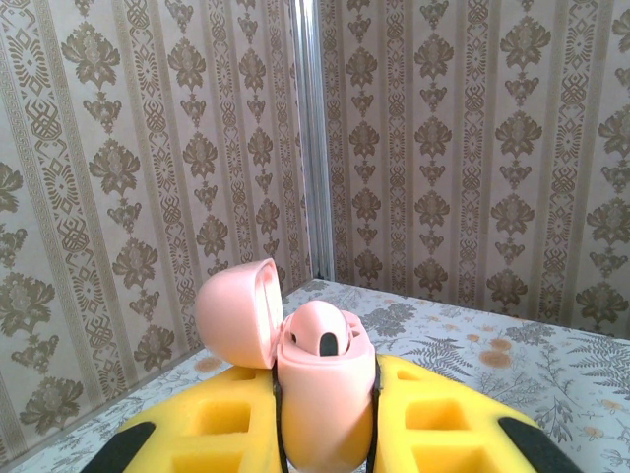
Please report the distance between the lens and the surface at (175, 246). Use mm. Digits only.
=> 595
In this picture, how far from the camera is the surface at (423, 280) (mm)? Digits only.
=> 787
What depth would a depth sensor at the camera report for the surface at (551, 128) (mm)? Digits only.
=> 590
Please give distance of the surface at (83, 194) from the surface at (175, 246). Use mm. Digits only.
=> 155
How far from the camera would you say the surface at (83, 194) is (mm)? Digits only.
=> 476
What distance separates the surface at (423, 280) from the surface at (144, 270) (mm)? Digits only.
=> 525
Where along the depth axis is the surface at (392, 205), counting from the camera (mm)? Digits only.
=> 781
